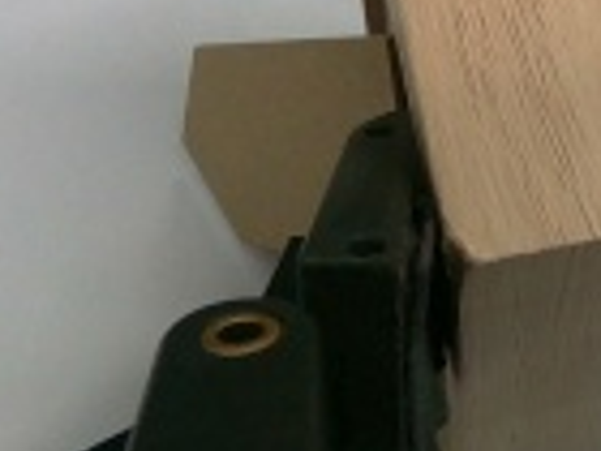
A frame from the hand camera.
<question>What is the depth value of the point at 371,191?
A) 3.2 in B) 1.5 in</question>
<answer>A</answer>
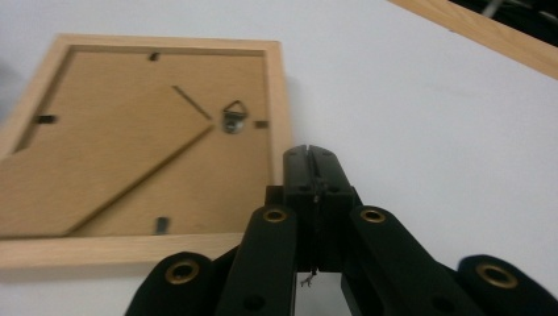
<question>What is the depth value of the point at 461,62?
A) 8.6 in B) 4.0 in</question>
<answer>A</answer>
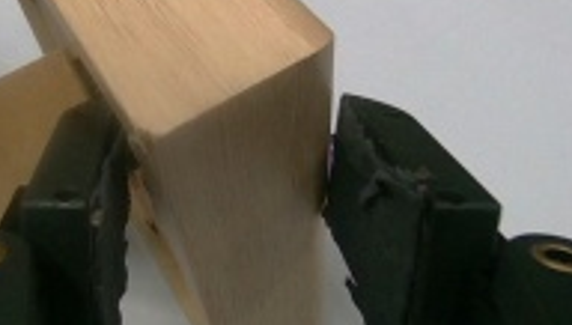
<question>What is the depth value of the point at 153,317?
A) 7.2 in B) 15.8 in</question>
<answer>A</answer>
